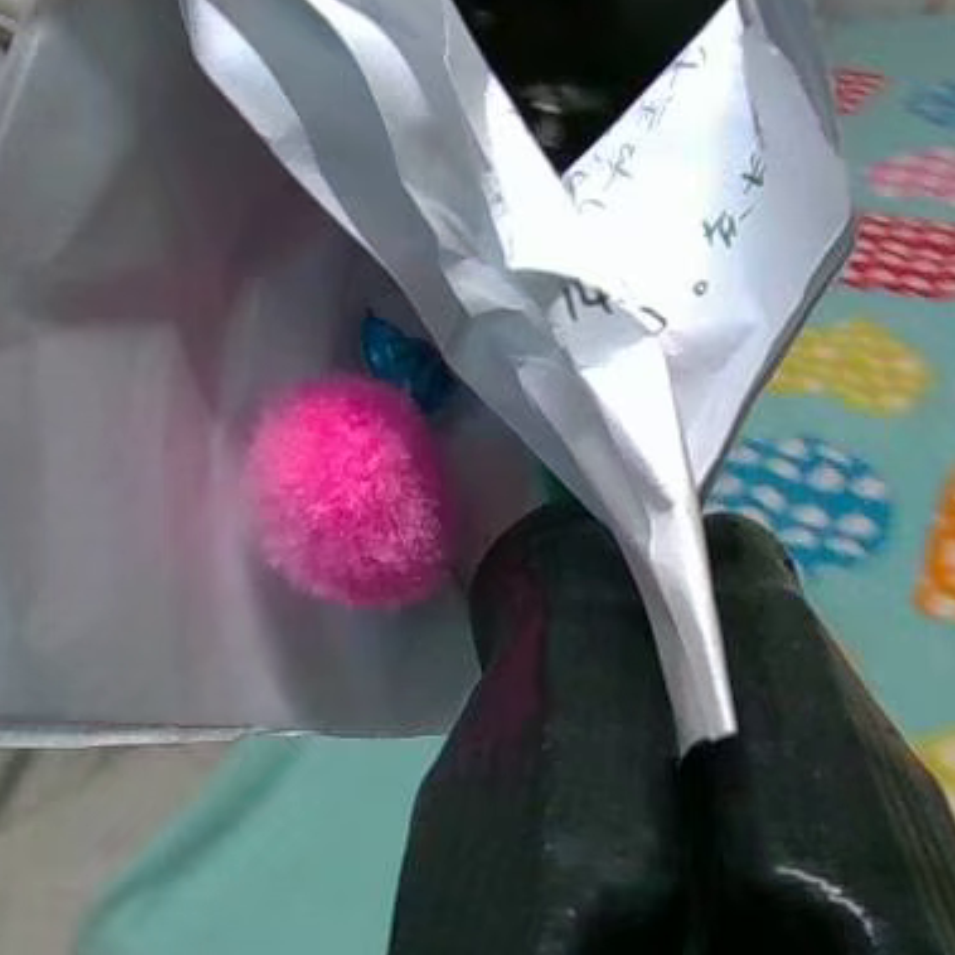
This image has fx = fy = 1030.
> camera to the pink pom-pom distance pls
9.6 centimetres.
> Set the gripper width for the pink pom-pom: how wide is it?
1.8 centimetres.
